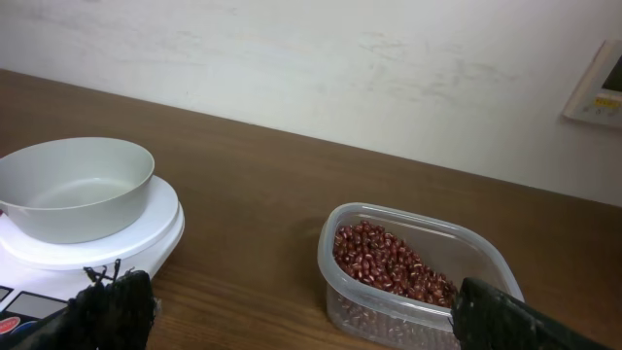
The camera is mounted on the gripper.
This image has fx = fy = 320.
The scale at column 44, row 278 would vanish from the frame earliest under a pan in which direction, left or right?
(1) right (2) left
(1)
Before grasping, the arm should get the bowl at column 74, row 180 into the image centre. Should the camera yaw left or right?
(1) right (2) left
(2)
